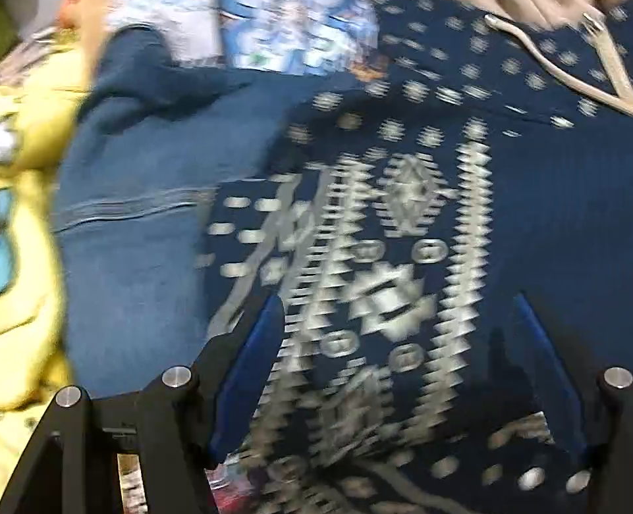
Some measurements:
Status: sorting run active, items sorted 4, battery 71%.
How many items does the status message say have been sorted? The status message says 4 items have been sorted.
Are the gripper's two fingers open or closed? Open
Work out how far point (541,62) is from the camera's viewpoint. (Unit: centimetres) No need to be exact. 20 centimeters
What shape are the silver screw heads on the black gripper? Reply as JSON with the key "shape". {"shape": "round"}
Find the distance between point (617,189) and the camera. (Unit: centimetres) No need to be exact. 16 centimeters
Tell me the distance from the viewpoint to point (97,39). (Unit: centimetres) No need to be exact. 26 centimeters
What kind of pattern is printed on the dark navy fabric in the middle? It has a pale geometric pattern with diamonds, jagged bands and small ovals.
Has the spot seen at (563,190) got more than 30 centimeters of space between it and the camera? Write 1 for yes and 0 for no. 0
